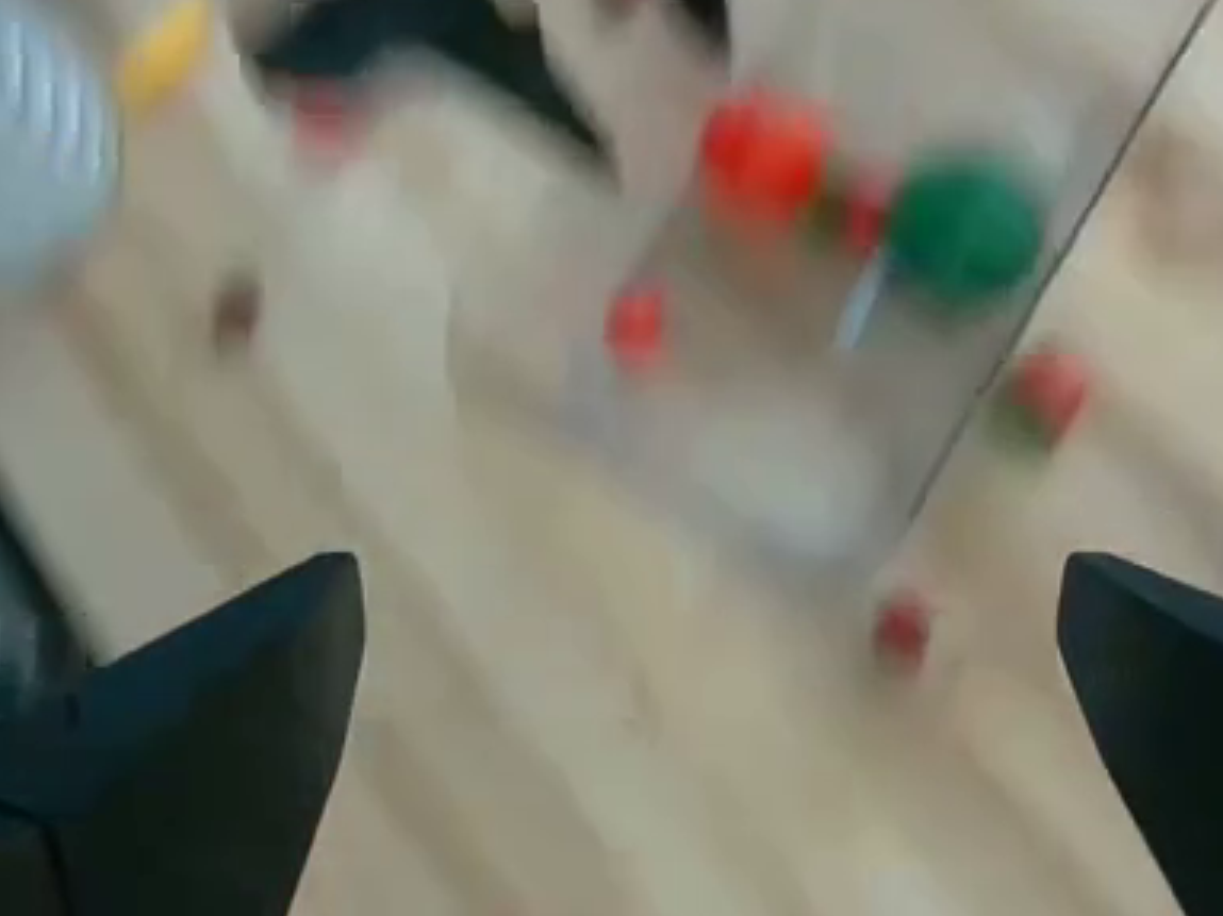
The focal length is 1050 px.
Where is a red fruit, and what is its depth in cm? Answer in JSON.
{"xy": [764, 142], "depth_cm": 40.1}
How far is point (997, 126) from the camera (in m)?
0.437
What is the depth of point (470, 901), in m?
0.413
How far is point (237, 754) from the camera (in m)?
0.078
